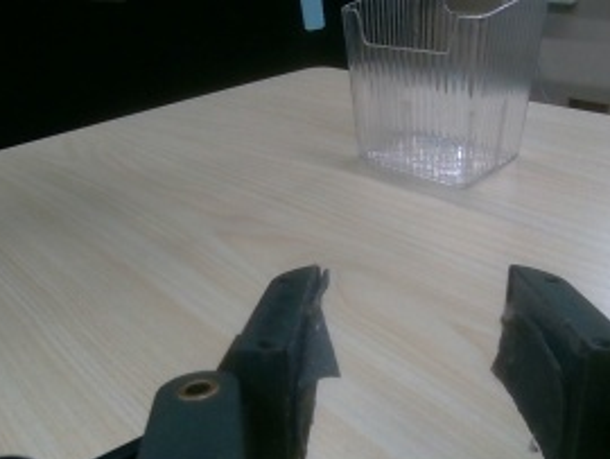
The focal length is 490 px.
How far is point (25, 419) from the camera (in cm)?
18.3
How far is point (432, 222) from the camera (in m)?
0.297
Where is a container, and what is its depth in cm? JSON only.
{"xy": [462, 136], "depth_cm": 31.1}
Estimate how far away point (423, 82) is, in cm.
30.8
